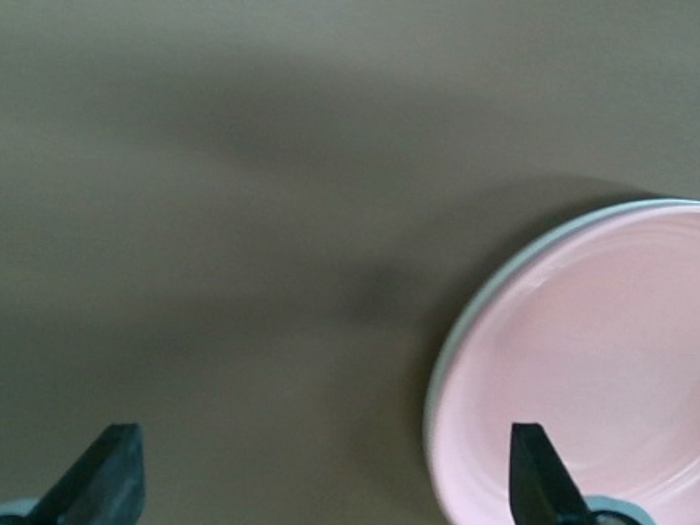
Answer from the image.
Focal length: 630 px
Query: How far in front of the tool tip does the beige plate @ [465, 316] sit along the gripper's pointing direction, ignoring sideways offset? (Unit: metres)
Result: 0.108 metres
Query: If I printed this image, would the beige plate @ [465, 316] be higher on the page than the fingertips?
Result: yes
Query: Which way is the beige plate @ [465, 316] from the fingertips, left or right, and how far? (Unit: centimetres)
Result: right 5.3 centimetres
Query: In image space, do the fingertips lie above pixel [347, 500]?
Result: yes
